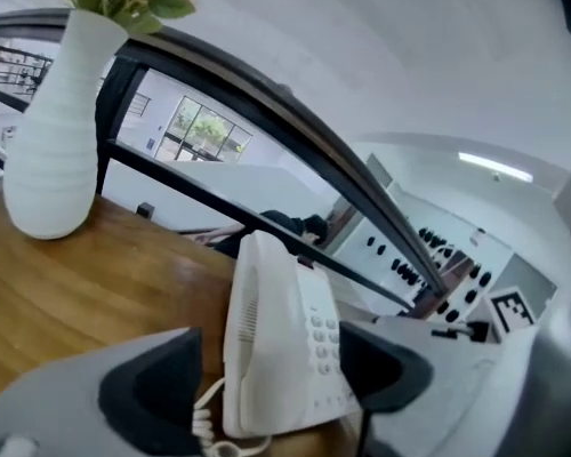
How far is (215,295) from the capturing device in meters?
0.23

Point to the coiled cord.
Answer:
[214, 446]

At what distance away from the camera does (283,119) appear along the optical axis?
0.34 m

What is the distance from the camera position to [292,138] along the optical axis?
36.6 centimetres

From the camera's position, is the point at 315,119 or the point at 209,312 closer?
the point at 209,312

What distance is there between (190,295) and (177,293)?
0.02 meters

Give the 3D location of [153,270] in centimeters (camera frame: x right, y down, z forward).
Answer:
(-18.1, 5.6, 19.2)

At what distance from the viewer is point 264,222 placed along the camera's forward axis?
0.43 m

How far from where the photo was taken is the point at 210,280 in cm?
25.6

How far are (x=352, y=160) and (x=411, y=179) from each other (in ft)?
15.59

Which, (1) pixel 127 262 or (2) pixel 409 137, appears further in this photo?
(2) pixel 409 137

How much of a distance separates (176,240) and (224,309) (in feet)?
0.52

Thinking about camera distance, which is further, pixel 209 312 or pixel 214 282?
pixel 214 282

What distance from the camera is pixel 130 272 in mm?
162

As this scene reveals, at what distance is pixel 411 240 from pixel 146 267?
0.81 m

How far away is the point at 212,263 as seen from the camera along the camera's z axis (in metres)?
0.30

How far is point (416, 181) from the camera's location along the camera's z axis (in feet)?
12.72

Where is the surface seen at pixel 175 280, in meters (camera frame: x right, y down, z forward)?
(-0.155, 0.072, 0.206)
